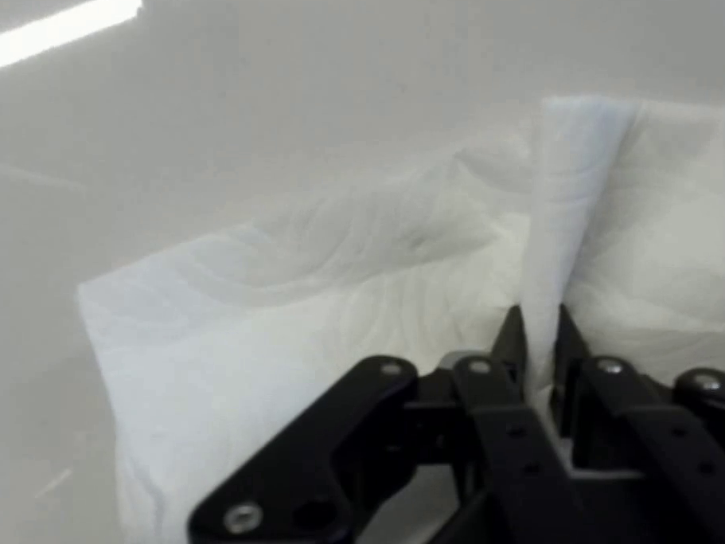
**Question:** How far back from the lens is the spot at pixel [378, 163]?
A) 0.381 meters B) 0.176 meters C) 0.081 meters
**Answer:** B

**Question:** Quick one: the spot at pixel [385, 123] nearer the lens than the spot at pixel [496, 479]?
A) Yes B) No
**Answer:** B

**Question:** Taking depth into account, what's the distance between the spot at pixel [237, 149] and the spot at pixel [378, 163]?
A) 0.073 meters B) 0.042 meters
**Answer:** B

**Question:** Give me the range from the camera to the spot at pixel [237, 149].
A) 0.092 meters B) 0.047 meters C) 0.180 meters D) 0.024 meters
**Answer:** C

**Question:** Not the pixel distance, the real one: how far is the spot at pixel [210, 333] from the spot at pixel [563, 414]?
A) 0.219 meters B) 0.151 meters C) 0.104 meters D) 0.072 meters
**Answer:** C

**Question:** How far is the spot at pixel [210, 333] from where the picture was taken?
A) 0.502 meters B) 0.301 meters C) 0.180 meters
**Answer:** C

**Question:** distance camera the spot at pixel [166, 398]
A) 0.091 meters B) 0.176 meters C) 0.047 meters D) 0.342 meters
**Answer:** B

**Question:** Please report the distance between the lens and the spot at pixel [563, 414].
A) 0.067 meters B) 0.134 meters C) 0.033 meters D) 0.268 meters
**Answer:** B

